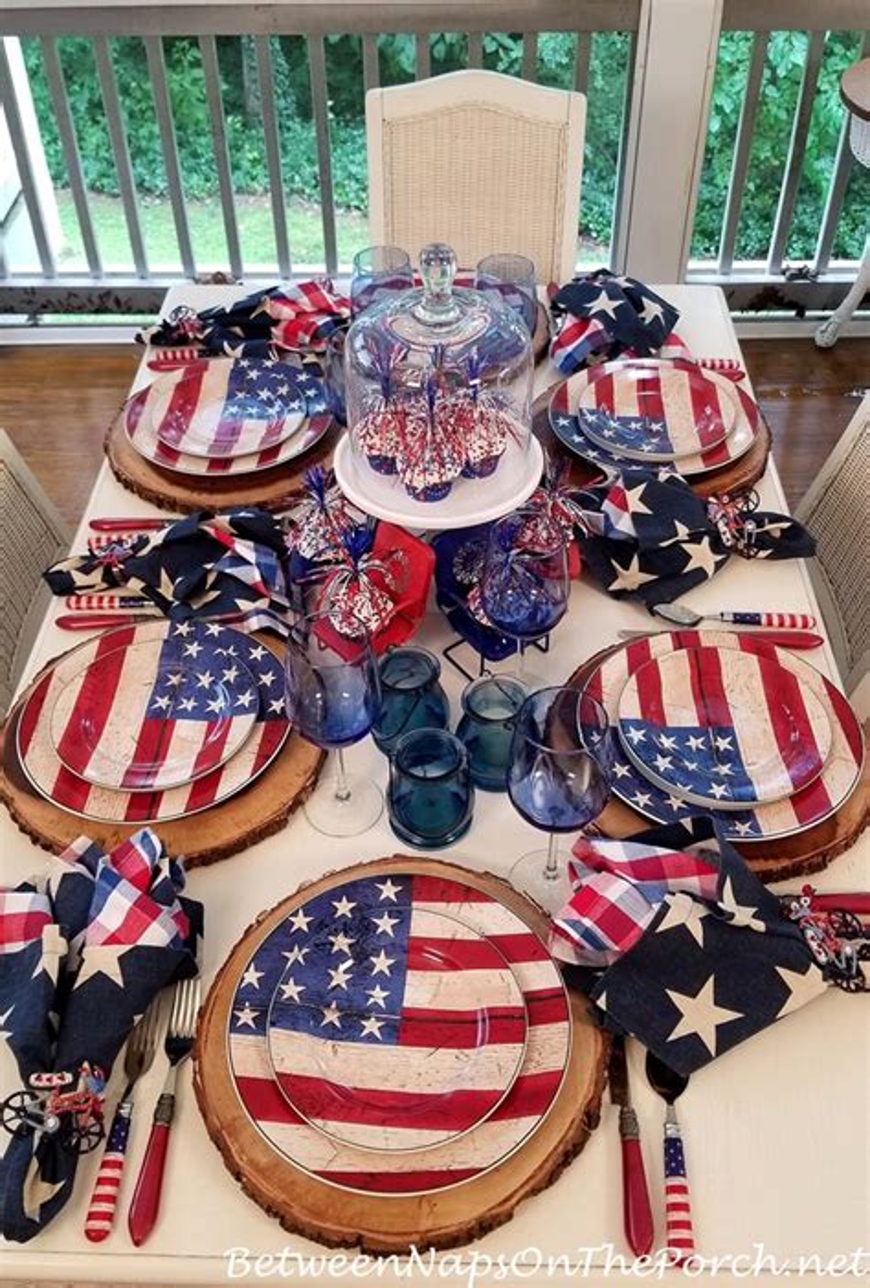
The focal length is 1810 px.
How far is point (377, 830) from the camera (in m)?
1.687
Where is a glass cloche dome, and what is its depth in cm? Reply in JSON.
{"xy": [439, 402], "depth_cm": 176.9}
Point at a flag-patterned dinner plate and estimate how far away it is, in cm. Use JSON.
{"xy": [426, 1156], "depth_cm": 141.9}
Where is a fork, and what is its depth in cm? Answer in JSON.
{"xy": [164, 1110], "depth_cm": 147.1}
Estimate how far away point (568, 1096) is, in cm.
146.1
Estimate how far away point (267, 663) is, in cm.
181.0
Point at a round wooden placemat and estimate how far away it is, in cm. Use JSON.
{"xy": [391, 1211], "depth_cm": 139.6}
